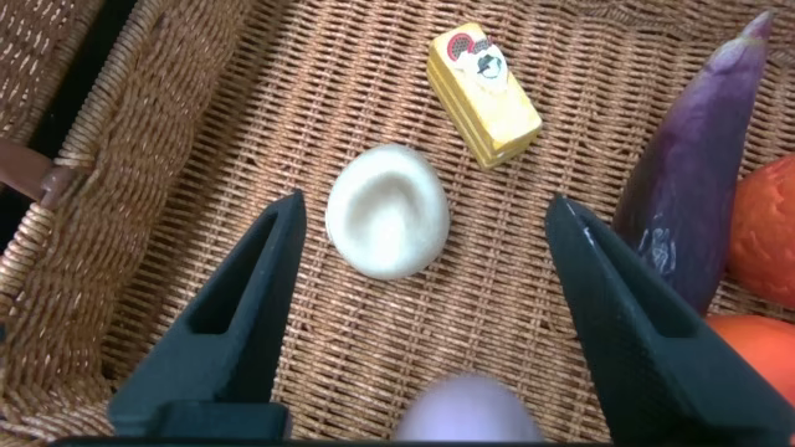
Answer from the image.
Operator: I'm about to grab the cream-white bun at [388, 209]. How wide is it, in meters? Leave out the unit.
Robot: 0.057
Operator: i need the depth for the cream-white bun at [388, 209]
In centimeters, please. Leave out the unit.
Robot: 18.4
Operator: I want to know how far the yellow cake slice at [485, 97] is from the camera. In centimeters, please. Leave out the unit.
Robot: 18.5
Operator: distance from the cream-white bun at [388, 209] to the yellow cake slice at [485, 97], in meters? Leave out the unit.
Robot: 0.068
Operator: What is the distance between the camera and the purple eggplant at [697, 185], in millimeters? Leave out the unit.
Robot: 173
